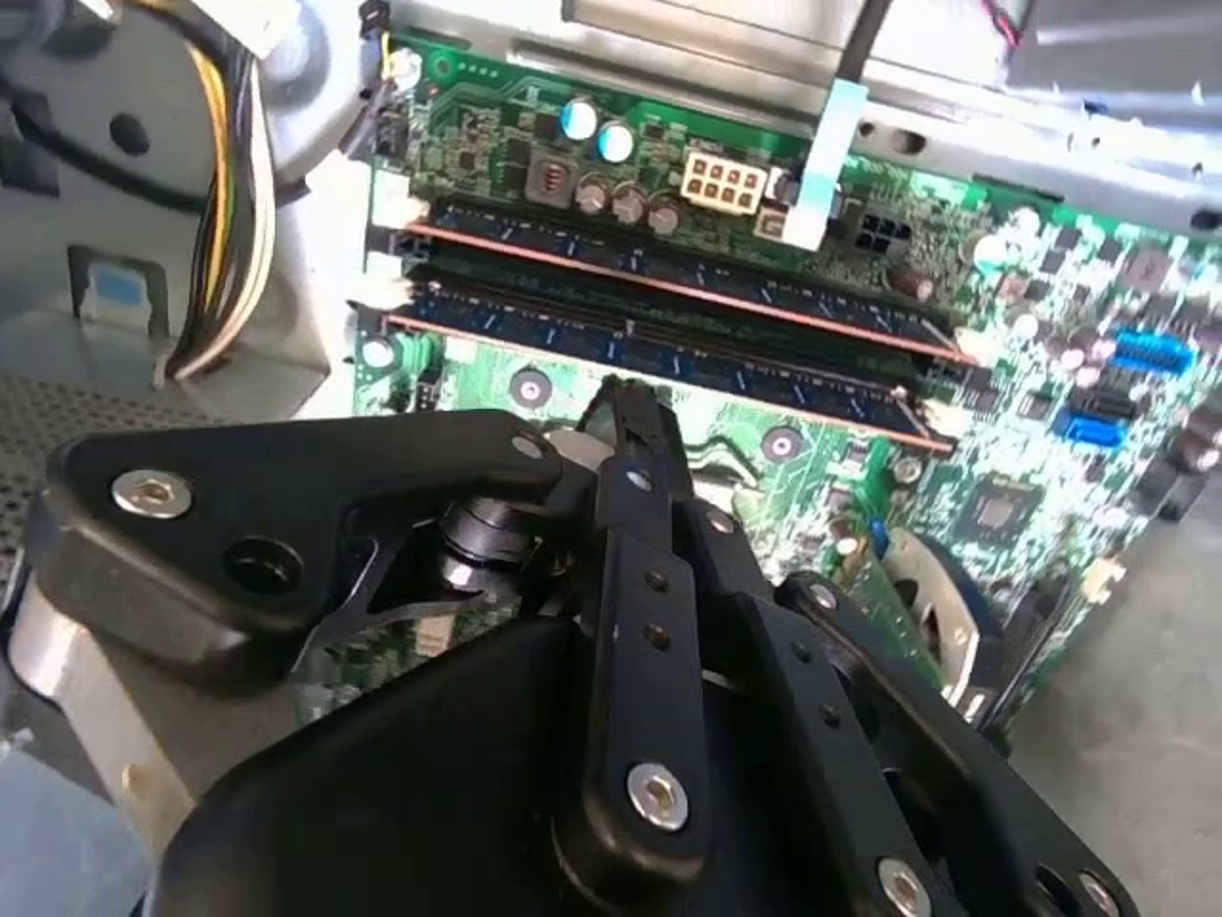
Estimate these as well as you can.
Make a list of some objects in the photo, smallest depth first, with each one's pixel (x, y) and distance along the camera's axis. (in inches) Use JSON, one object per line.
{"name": "black cable", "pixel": [214, 46], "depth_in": 6.8}
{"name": "black cable", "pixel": [354, 142], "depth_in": 7.2}
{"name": "yellow and black cable bundle", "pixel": [222, 251], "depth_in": 7.6}
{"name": "black cable", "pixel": [289, 193], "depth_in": 7.7}
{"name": "black cable", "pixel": [69, 151], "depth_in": 7.7}
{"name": "green computer motherboard", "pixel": [1060, 354], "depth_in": 8.0}

